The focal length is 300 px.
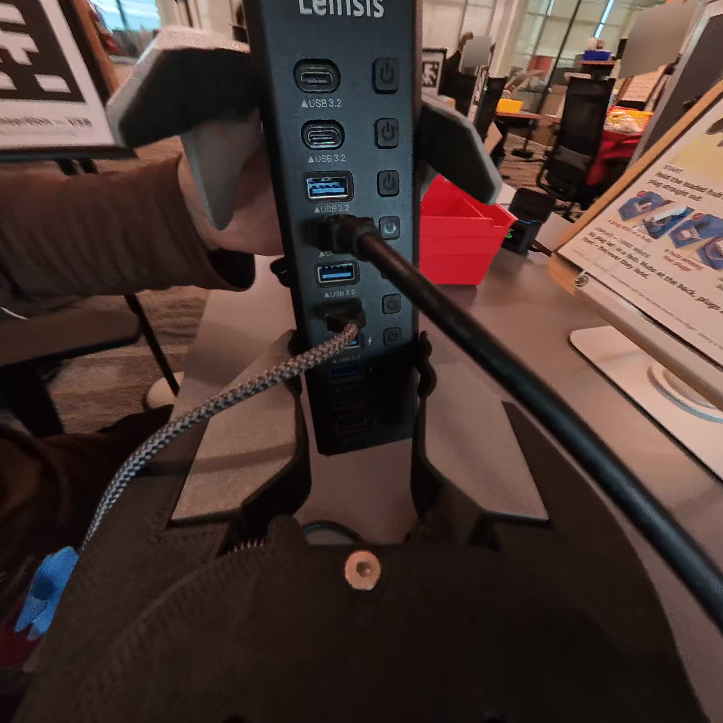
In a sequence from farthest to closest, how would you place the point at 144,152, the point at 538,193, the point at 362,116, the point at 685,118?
1. the point at 144,152
2. the point at 538,193
3. the point at 685,118
4. the point at 362,116

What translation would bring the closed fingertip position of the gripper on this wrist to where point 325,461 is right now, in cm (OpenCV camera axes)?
(-2.9, 9.5, 9.4)

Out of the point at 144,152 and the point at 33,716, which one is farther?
the point at 144,152

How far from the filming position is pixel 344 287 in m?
0.112

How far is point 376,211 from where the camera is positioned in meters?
0.106

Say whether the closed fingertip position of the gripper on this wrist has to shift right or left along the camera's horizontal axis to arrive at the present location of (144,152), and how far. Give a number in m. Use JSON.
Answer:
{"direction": "left", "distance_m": 2.653}

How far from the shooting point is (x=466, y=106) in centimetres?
233.8

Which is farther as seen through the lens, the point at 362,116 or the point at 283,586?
the point at 362,116

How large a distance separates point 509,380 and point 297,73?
0.104 metres

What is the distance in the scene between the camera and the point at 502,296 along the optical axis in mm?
454

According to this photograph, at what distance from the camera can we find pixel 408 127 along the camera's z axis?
0.099 metres

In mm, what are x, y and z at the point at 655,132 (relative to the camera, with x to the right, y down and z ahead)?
(647, -504, 667)

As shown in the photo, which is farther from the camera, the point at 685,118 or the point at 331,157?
the point at 685,118

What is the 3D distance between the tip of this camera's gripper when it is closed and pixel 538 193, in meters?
0.585

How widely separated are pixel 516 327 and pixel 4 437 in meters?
0.569

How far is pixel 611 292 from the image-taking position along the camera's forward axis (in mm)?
284

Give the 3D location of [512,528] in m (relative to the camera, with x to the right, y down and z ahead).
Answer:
(0.030, 0.033, 0.060)

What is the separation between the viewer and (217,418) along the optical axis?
0.085m

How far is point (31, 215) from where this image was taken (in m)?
0.240

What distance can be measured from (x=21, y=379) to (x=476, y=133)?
60.6 centimetres

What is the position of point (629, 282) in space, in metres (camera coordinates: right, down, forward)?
(0.250, -0.074, 0.283)

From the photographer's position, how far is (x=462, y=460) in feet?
0.241

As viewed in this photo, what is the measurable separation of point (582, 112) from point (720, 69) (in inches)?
79.20

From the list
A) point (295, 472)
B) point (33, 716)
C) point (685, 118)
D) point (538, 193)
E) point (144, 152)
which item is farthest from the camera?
point (144, 152)

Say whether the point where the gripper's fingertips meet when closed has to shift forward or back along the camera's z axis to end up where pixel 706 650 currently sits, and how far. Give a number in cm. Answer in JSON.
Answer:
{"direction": "forward", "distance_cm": 2.8}

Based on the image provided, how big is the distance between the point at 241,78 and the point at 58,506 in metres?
0.371

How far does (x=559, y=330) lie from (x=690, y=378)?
176 millimetres
